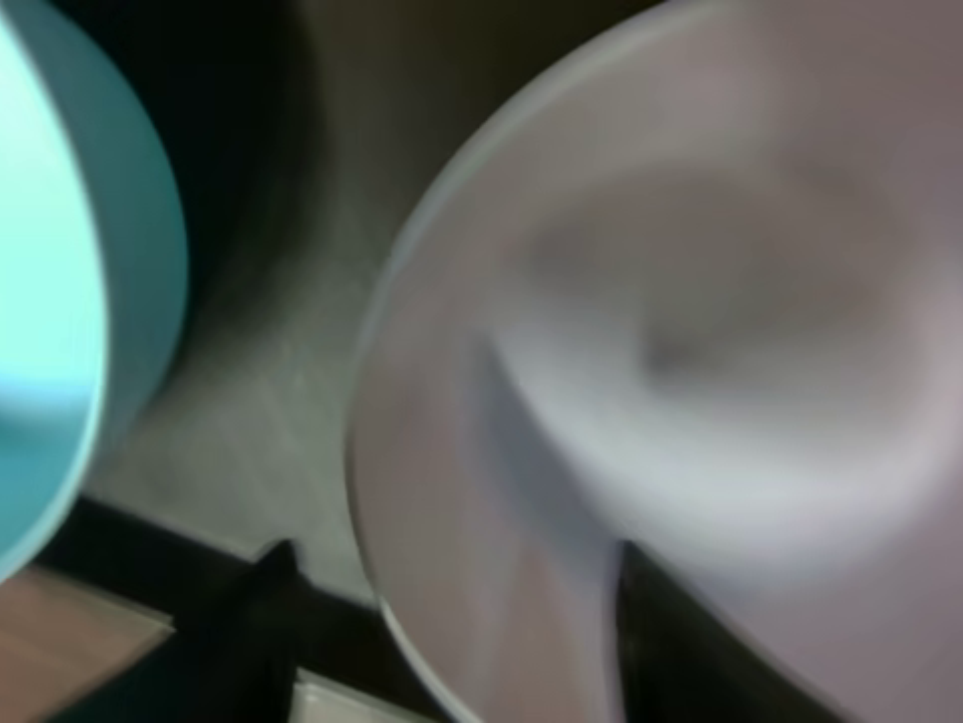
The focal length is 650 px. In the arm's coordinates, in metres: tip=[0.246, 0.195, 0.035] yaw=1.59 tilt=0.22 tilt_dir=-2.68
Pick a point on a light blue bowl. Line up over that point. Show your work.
Light blue bowl: at (3, 250)
Going straight down, the gripper lands at: (459, 533)
Gap right in the picture ≈ -0.099 m
Gap up in the picture ≈ 0.046 m
Picture right, in the arm's axes = (cos(yaw), sin(yaw)) = (cos(1.59), sin(1.59)) = (-0.019, 1.000)
Picture up, in the arm's axes = (-sin(yaw), cos(yaw)) = (-1.000, -0.019)
Move = gap right × picture right + gap up × picture up = -0.099 × (-0.019, 1.000) + 0.046 × (-1.000, -0.019) = (-0.044, -0.100) m
New position = tip + move = (0.246, 0.195) + (-0.044, -0.100) = (0.202, 0.095) m
Length of the move = √((-0.044)² + (-0.100)²) = 0.109 m
Lined up before the move (within 0.02 m)? 0.109 ≥ 0.02, so no
